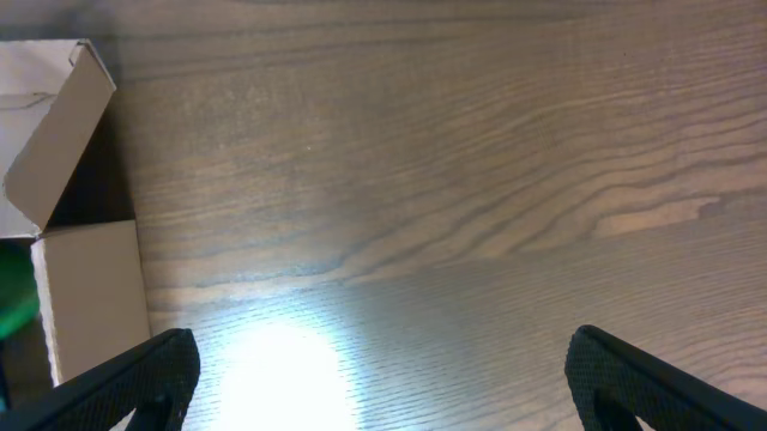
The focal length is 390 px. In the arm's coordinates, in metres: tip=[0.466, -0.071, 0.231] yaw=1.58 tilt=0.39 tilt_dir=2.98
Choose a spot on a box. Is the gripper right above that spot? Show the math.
Box: at (43, 90)
Going straight down, the gripper lands at: (361, 241)
Gap right in the image ≈ -0.254 m
Gap up in the image ≈ 0.121 m
Image right, in the arm's axes = (cos(yaw), sin(yaw)) = (cos(1.58), sin(1.58)) = (-0.009, 1.000)
Image up, in the arm's axes = (-sin(yaw), cos(yaw)) = (-1.000, -0.009)
Move = gap right × image right + gap up × image up = -0.254 × (-0.009, 1.000) + 0.121 × (-1.000, -0.009) = (-0.119, -0.255) m
Target = tip + move = (0.466, -0.071) + (-0.119, -0.255) = (0.347, -0.326) m
Length of the move = √((-0.119)² + (-0.255)²) = 0.281 m
Lined up (within 0.02 m)? 0.281 ≥ 0.02, so no
